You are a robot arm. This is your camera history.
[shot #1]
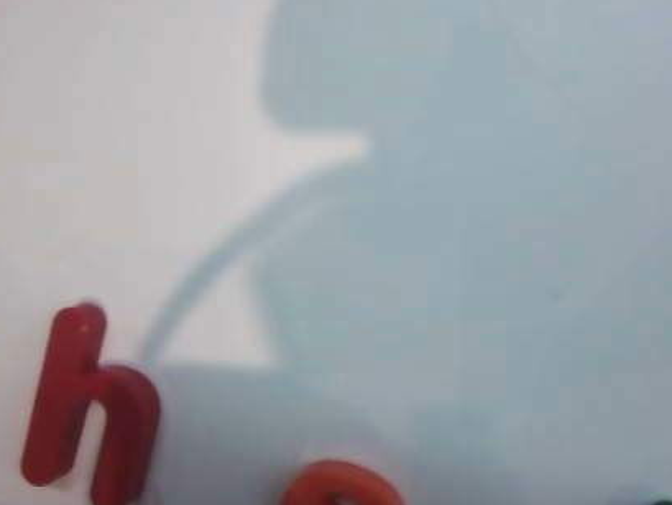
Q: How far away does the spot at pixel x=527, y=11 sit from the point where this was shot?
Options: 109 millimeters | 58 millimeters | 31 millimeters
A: 109 millimeters
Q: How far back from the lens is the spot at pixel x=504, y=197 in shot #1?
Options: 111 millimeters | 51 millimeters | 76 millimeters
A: 111 millimeters
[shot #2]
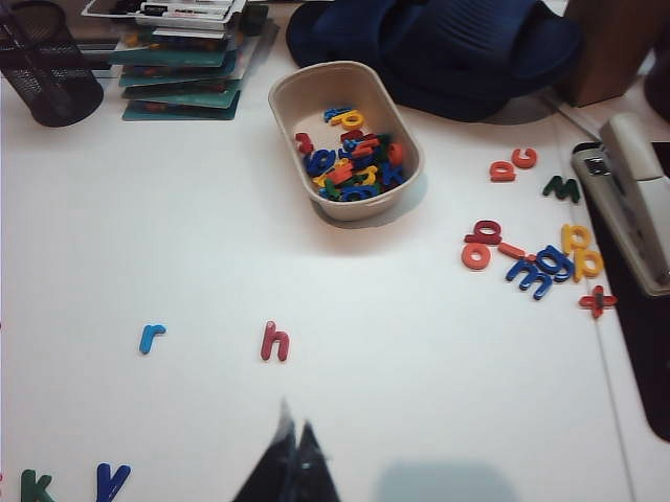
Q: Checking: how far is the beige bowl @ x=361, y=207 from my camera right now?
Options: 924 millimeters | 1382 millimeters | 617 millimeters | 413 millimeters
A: 413 millimeters
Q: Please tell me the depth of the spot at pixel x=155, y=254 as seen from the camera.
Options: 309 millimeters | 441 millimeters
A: 441 millimeters
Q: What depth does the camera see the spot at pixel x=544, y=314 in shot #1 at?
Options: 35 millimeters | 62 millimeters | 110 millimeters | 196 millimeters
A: 110 millimeters
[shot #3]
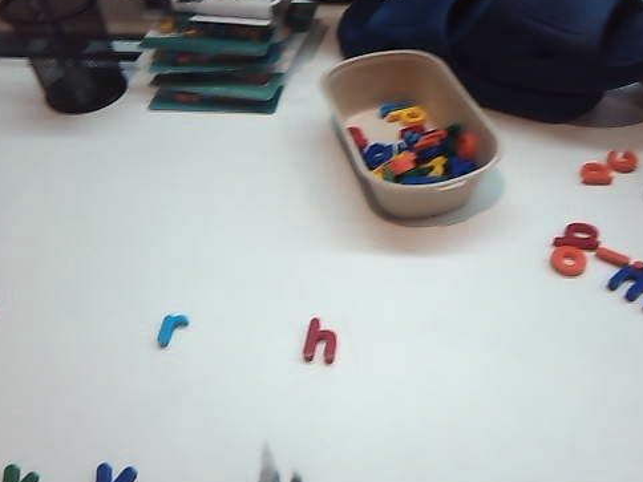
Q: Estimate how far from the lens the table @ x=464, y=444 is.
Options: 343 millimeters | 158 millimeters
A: 343 millimeters
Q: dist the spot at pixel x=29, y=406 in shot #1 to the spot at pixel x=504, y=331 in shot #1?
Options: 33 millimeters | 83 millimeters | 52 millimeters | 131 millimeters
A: 83 millimeters
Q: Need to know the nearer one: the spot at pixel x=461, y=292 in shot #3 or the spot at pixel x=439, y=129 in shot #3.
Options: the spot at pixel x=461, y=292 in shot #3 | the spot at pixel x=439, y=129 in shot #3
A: the spot at pixel x=461, y=292 in shot #3
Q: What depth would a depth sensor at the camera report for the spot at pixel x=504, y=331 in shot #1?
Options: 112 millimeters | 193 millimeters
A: 112 millimeters
